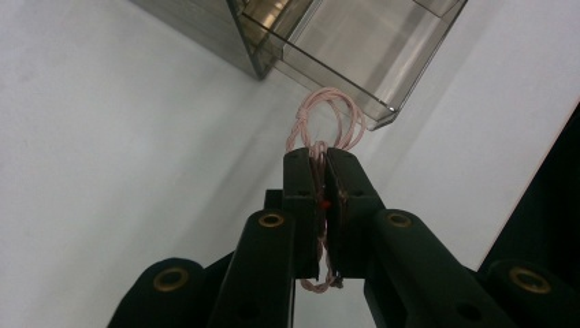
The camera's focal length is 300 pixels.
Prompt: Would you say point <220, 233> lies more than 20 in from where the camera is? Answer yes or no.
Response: No

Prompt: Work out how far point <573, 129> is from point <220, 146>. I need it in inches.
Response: 9.8 in

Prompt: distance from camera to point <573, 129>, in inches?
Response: 8.2 in

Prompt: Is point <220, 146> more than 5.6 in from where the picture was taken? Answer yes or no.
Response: Yes

